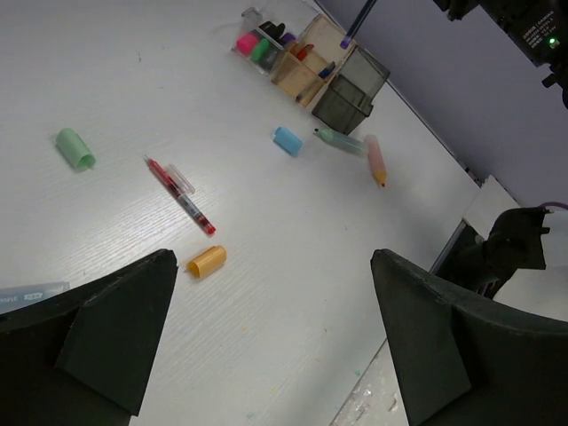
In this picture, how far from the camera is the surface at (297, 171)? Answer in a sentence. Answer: The surface at (297, 171) appears at a camera distance of 0.508m.
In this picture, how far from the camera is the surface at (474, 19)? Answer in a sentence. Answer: The surface at (474, 19) appears at a camera distance of 0.635m.
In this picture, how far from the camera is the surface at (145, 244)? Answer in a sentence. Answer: The surface at (145, 244) appears at a camera distance of 0.367m.
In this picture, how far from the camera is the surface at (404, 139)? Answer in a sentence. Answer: The surface at (404, 139) appears at a camera distance of 0.669m.
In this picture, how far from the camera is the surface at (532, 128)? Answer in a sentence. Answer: The surface at (532, 128) appears at a camera distance of 0.665m.
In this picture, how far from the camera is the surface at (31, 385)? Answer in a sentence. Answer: The surface at (31, 385) appears at a camera distance of 0.066m.
